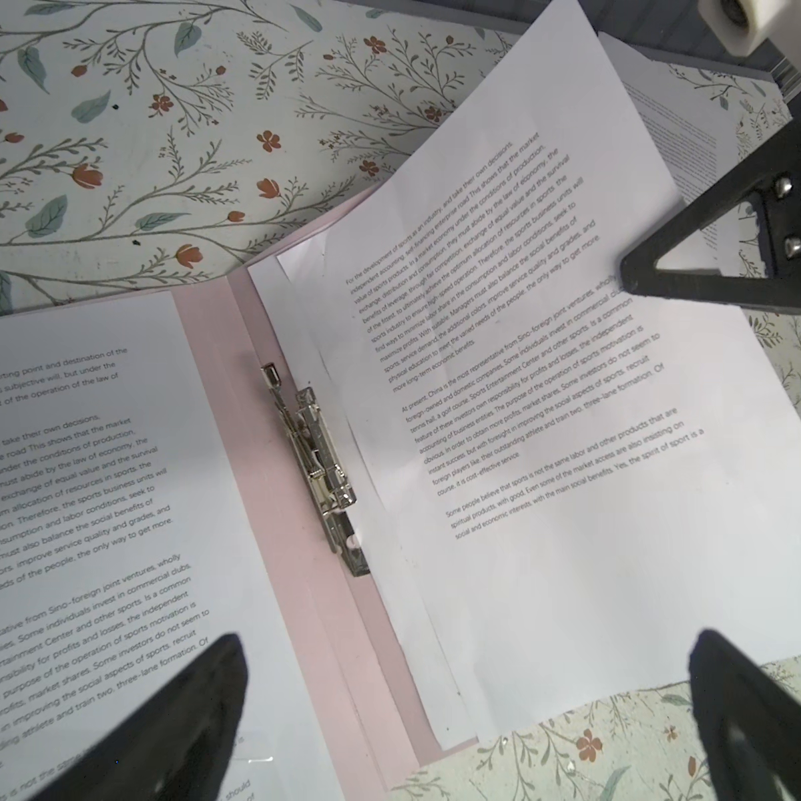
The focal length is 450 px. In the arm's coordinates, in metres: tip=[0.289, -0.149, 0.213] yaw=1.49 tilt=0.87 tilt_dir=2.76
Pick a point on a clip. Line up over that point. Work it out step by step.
Clip: pixel (315, 458)
Spot straight below the gripper: (352, 607)
Offset right in the picture ≈ -0.030 m
Offset up in the picture ≈ 0.081 m
Picture right, in the arm's axes = (cos(yaw), sin(yaw)) = (cos(1.49), sin(1.49)) = (0.081, 0.997)
Picture up, in the arm's axes = (-sin(yaw), cos(yaw)) = (-0.997, 0.081)
Move = offset right × picture right + offset up × picture up = -0.030 × (0.081, 0.997) + 0.081 × (-0.997, 0.081) = (-0.083, -0.023) m
Target = tip + move = (0.289, -0.149) + (-0.083, -0.023) = (0.206, -0.172) m
Distance to move = √((-0.083)² + (-0.023)²) = 0.086 m
Lined up before the move (within 0.02 m)? 0.086 ≥ 0.02, so no
